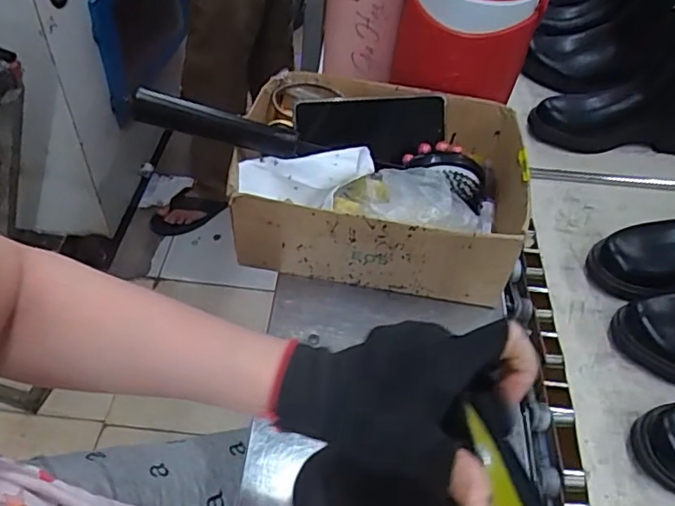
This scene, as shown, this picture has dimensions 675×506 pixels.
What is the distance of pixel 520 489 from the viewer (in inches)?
11.26

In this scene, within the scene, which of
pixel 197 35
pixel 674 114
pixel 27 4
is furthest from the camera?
pixel 197 35

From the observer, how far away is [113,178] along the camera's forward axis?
59.65 inches

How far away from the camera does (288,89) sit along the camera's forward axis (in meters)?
0.62

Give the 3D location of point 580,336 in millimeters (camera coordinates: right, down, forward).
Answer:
(248, 85, 579)

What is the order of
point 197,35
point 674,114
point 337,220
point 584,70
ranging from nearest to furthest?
1. point 337,220
2. point 674,114
3. point 584,70
4. point 197,35

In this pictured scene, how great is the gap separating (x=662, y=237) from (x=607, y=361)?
15.6cm

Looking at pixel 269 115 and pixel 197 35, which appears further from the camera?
pixel 197 35

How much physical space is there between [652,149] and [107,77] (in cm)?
110.7

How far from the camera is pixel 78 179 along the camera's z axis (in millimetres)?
1299

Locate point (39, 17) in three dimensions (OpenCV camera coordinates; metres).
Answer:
(-0.526, -0.415, 0.999)

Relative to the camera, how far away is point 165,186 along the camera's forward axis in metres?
1.59

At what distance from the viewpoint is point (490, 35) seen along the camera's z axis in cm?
56.9

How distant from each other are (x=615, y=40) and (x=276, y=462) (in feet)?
2.44

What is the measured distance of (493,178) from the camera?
630mm

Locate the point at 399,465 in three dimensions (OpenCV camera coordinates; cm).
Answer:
(3.0, 10.3, 27.4)

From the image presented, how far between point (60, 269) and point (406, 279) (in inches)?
12.18

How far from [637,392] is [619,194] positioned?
0.29 metres

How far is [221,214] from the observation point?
1.49 metres

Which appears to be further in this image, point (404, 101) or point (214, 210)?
point (214, 210)

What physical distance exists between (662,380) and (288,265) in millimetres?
379

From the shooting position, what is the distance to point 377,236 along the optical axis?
0.49 meters

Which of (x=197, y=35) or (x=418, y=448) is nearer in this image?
(x=418, y=448)
